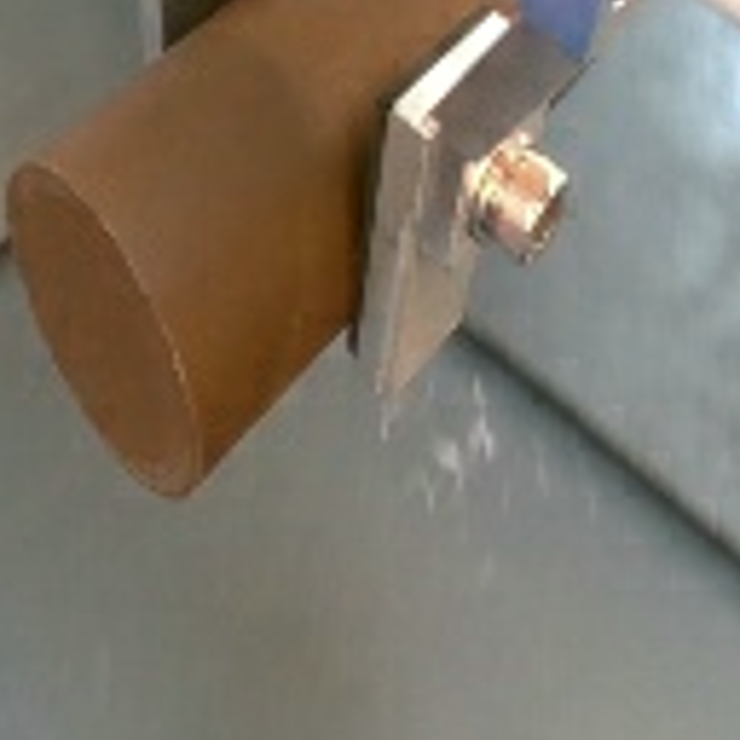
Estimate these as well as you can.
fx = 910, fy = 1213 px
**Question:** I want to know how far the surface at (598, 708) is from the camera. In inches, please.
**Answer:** The surface at (598, 708) sits about 12.0 inches away.

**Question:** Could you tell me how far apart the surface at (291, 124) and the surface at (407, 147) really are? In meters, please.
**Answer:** My estimate is 0.020 meters.

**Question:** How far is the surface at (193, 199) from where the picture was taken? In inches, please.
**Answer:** Depth: 4.6 inches.

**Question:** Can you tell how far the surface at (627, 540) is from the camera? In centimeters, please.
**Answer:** Close to 34.1 centimeters.

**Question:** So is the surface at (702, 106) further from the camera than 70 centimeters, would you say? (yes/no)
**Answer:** no

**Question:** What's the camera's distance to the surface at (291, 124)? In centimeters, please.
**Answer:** Looks like 12.7 centimeters.

